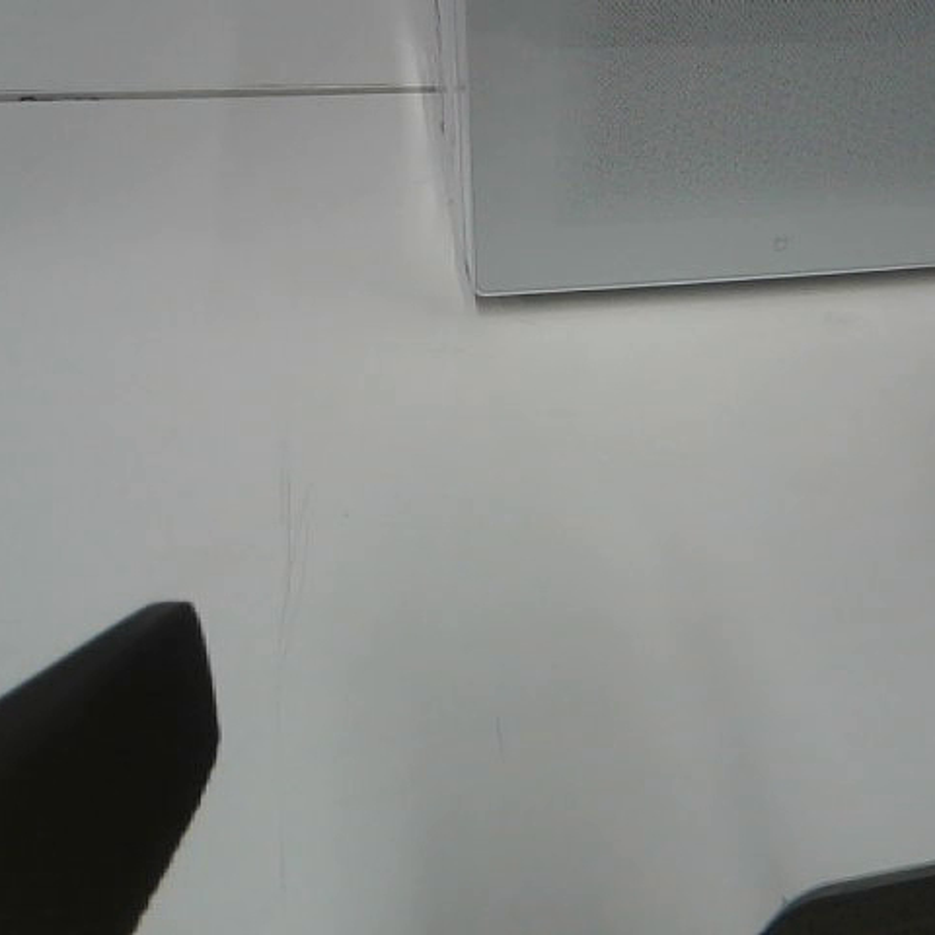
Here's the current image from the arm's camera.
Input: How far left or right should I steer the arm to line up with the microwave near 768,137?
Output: 8.6 cm right
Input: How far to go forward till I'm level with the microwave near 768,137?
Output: about 40.8 cm
